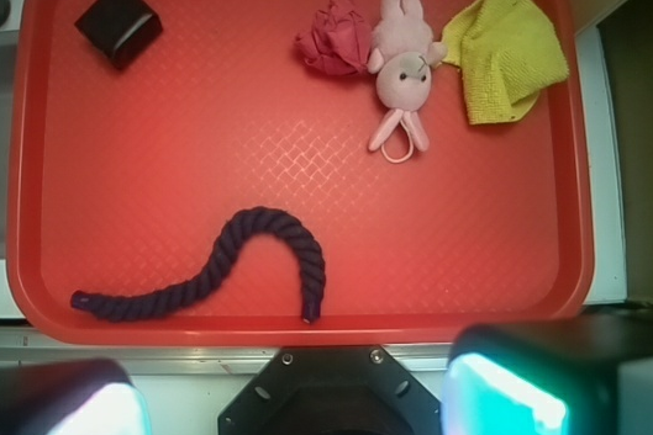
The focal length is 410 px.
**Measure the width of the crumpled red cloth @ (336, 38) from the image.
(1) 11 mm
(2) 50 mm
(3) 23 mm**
2

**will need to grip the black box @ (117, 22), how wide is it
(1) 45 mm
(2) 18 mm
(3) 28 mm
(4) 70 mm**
1

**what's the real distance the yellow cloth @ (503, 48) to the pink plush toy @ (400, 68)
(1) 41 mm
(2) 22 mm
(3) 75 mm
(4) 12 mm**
3

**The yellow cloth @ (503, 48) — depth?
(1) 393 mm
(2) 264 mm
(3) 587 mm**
2

